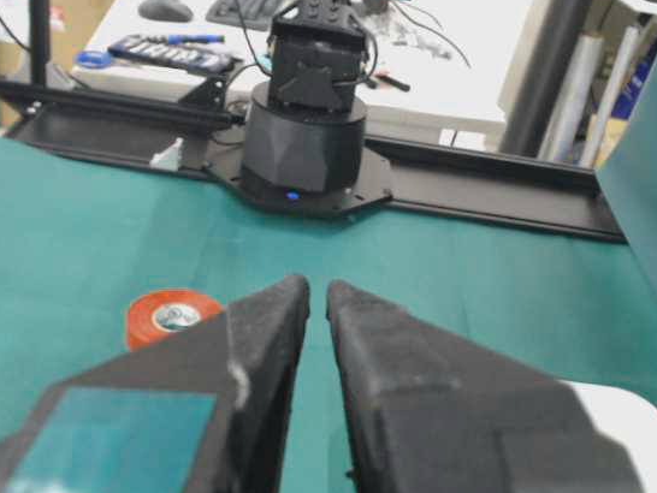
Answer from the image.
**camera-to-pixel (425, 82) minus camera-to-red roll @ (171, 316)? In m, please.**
about 0.901 m

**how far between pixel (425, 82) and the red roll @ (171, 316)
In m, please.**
about 1.018 m

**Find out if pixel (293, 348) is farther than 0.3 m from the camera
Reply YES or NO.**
NO

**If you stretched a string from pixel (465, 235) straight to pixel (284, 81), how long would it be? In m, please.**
about 0.244 m

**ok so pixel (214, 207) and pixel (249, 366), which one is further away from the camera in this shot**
pixel (214, 207)

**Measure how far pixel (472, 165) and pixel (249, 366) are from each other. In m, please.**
about 0.902 m

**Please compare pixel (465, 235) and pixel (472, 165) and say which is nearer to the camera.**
pixel (465, 235)

